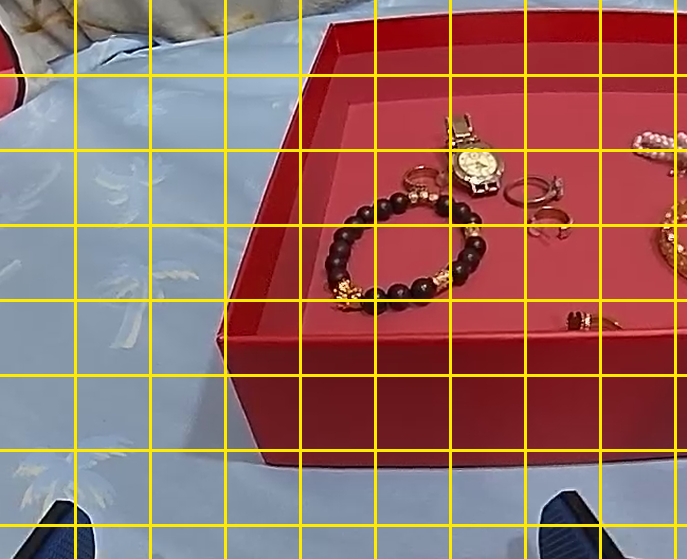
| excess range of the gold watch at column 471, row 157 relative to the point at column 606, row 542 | 18.0 centimetres. |
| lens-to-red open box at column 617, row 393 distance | 14.1 centimetres. |
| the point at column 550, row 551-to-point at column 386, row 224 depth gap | 15.2 centimetres. |
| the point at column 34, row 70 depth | 44.8 centimetres. |
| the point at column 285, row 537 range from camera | 15.6 centimetres. |
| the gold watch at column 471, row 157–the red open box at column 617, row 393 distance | 15.1 centimetres. |
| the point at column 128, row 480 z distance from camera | 17.5 centimetres. |
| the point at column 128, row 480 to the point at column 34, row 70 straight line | 39.4 centimetres. |
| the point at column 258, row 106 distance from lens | 35.8 centimetres. |
